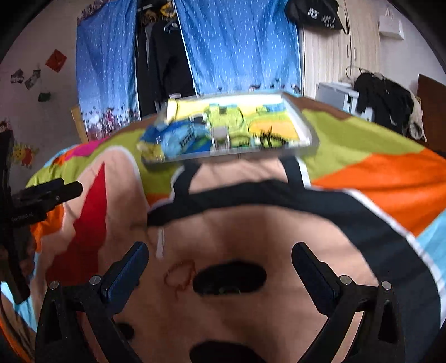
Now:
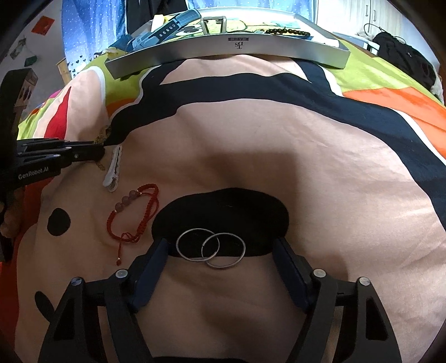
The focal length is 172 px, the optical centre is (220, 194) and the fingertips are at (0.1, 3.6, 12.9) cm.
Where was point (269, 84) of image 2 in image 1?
[259, 189]
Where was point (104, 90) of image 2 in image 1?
[139, 178]
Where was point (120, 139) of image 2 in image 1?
[161, 223]
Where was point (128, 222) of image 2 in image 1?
[178, 279]
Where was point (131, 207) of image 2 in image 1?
[178, 270]
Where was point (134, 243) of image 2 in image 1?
[184, 290]
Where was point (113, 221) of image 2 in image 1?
[167, 278]
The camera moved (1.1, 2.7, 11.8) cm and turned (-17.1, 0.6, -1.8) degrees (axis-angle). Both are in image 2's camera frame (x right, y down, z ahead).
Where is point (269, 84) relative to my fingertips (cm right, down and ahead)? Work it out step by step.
Match in image 1: (259, 189)
Lens distortion: too large to triangulate
Depth ≈ 14.7 cm
Right of the camera ≈ 5.1 cm
Down from the camera ≈ -11.4 cm
From the fingertips = (right, down, depth) - fingertips = (5.1, -11.4, 14.7) - (0.1, 3.6, 12.9) = (5.0, -15.0, 1.8) cm
Between the fingers? no
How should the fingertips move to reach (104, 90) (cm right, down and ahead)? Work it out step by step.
Match in image 1: (139, 178)
Lens distortion: too large to triangulate
Depth ≈ 17.8 cm
Right of the camera ≈ -17.4 cm
Down from the camera ≈ -15.7 cm
From the fingertips = (right, down, depth) - fingertips = (-17.4, -15.7, 17.8) - (0.1, 3.6, 12.9) = (-17.5, -19.3, 4.9) cm
Between the fingers? no
